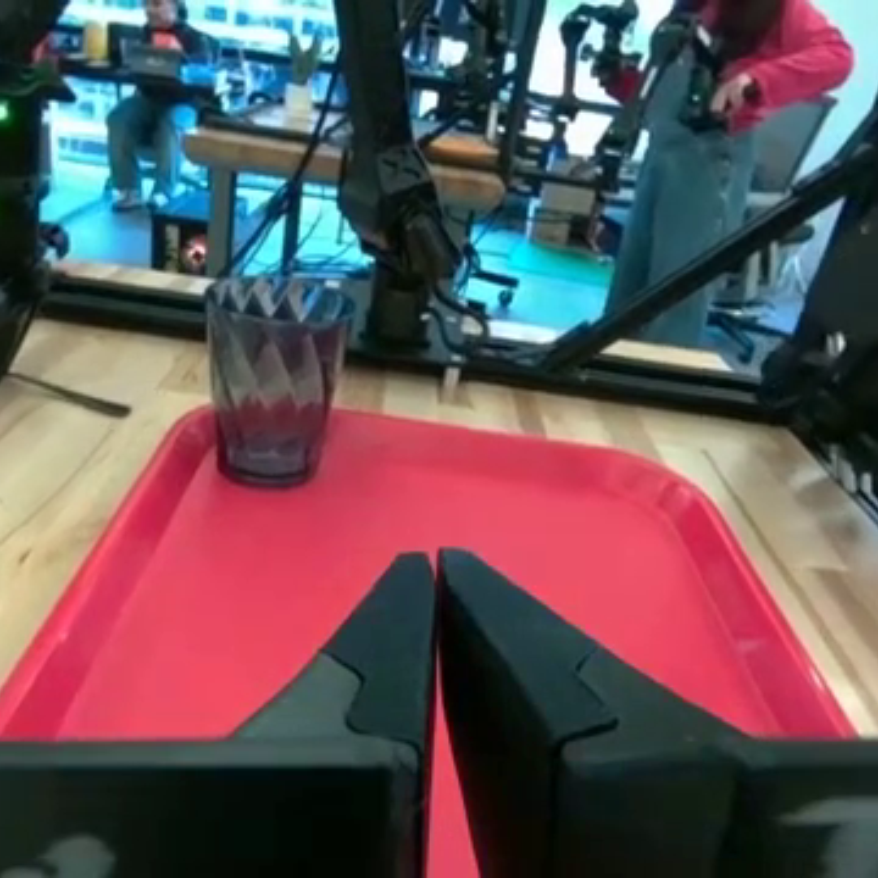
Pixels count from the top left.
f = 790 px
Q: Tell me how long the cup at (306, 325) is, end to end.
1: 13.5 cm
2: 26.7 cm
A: 1: 13.5 cm
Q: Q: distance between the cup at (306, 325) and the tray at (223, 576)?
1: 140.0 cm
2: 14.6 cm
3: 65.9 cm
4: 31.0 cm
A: 2: 14.6 cm
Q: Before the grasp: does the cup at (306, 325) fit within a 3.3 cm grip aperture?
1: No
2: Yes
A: 1: No
